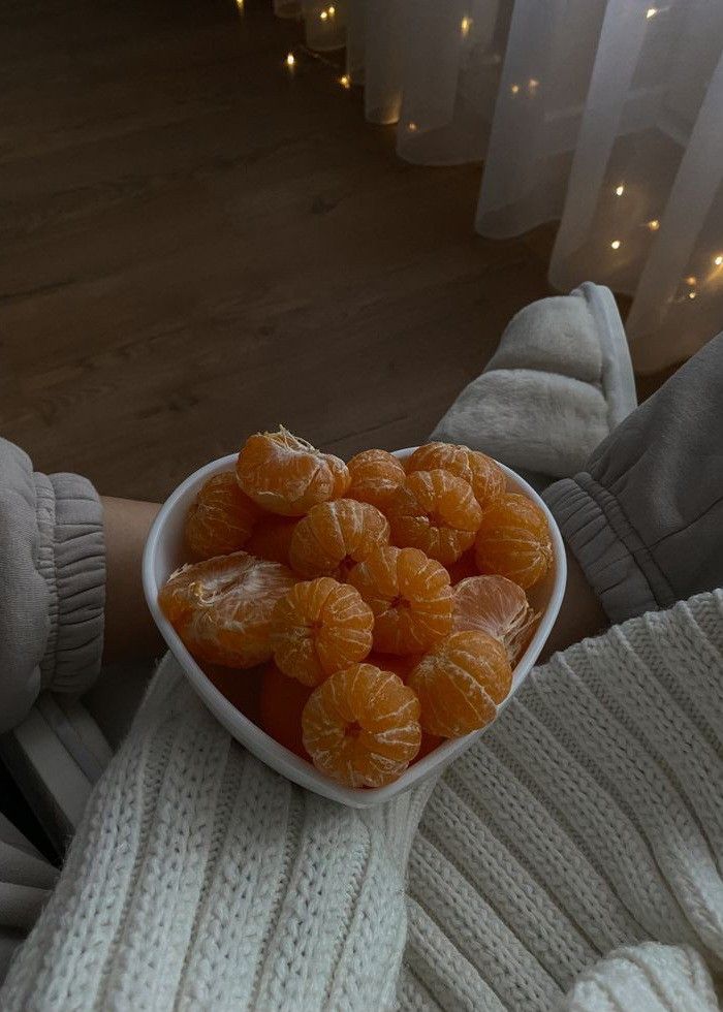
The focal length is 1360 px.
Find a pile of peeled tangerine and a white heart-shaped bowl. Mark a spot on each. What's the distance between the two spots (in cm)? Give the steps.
Pile of peeled tangerine: pixel (360, 596), depth ≈ 52.7 cm
White heart-shaped bowl: pixel (257, 738), depth ≈ 53.1 cm
Difference in the image plane ≈ 6.9 cm
Depth difference = 53.1 − 52.7 = 0.4 cm
Straight-line distance = √(difference in the image plane² + depth difference²) = √(6.9² + 0.4²) = 6.9 cm
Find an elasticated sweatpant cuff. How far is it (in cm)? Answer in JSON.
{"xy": [70, 578], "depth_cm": 66.2}
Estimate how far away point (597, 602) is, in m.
0.712
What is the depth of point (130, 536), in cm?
70.5
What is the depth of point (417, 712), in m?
0.511
